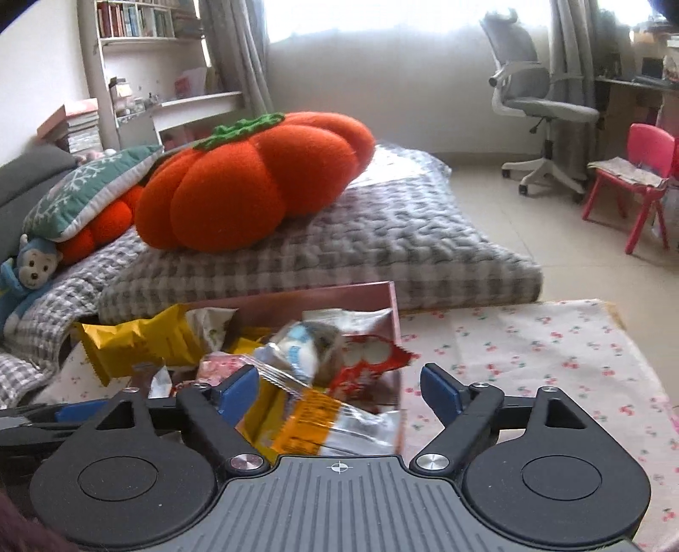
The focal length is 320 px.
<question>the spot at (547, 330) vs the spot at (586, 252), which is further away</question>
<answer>The spot at (586, 252)</answer>
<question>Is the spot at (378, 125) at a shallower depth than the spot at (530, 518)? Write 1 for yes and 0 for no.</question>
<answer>0</answer>
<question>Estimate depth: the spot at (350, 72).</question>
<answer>166.7 cm</answer>
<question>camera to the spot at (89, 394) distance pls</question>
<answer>30.7 cm</answer>
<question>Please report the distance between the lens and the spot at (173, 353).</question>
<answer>26.5 cm</answer>
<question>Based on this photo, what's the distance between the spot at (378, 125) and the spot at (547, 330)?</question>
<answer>196.2 cm</answer>
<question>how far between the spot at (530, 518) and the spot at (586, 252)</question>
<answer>126.4 cm</answer>
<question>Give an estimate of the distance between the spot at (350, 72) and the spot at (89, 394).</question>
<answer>208.9 cm</answer>
